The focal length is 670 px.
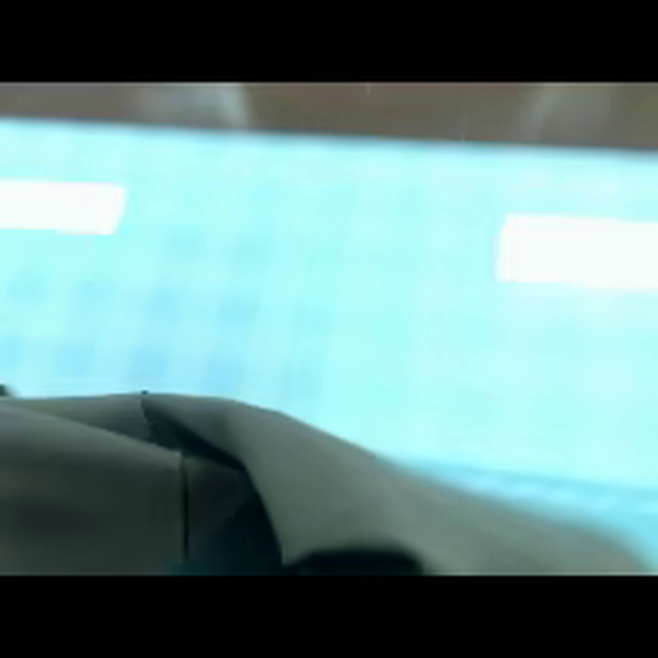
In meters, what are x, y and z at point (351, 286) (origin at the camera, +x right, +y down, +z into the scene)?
(0.066, -0.080, 0.682)

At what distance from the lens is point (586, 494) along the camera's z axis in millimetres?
573

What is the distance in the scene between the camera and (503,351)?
63.6cm

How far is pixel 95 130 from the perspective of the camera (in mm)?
807

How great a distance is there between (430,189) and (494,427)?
274 millimetres

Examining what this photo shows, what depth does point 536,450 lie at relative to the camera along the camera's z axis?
1.945ft

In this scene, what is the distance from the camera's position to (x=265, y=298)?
27.01 inches

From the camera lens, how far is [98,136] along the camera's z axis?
0.804 metres

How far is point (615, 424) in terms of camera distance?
59.6 cm

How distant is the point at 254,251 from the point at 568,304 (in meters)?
0.318

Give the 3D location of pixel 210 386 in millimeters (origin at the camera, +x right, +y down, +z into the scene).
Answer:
(-73, 20, 650)

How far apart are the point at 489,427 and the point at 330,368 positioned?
0.507ft

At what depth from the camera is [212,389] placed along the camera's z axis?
2.132ft

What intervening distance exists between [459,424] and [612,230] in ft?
0.860

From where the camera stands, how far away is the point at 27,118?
0.826 metres

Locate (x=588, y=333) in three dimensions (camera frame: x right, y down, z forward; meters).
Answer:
(0.285, -0.030, 0.633)

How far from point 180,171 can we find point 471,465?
455 mm

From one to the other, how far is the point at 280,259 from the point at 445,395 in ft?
0.727
